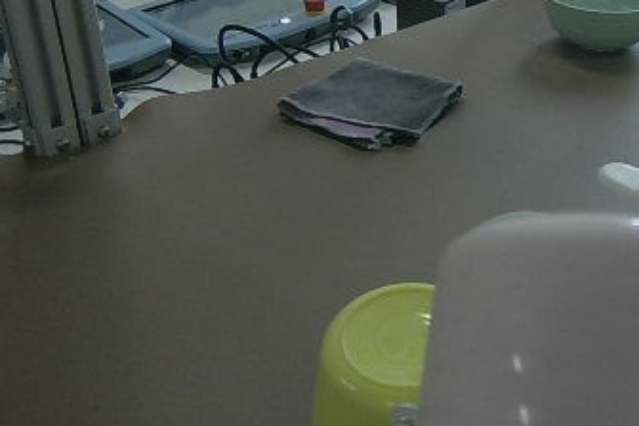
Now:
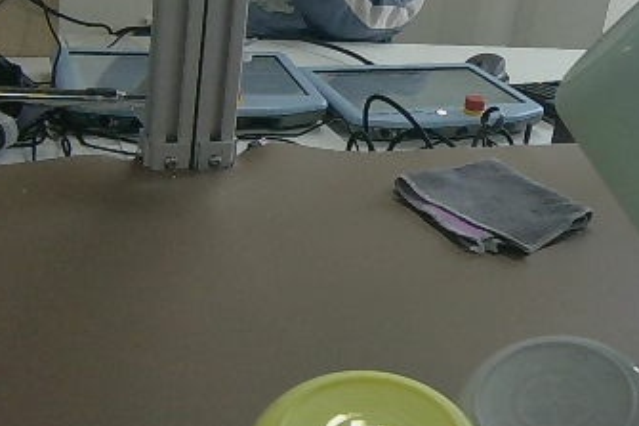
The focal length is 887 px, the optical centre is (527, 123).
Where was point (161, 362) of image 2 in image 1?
[143, 324]
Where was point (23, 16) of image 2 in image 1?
out of view
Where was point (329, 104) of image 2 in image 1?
[173, 41]
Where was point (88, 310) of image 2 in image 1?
[56, 301]
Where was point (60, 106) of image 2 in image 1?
out of view
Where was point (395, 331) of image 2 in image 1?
[332, 238]
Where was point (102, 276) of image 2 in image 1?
[52, 268]
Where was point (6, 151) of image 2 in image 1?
out of view
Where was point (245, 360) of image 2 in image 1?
[215, 300]
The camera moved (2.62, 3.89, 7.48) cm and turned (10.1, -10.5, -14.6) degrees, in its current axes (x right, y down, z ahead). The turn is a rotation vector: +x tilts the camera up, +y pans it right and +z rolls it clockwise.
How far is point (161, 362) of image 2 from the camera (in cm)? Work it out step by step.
Match in image 1: (143, 324)
Lens distortion: small
Without the rotation = (143, 324) rotated by (-10.1, 10.5, 14.6) degrees = (254, 393)
Shift in x = 254 − 161 = 93 px
Pixels from centre = 254 − 527 = -273 px
Depth = (focal length × move right − pixels from centre × move ahead) ÷ shift = (887 × 2.62 − (-273) × 7.48) ÷ 93 = (2323.94 − (-2042.04)) ÷ 93 = 4365.98 ÷ 93 = 46.9 cm
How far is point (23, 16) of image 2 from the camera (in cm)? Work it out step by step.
Match in image 1: out of view, so can't triangulate
Estimated depth ≈ 112.7 cm
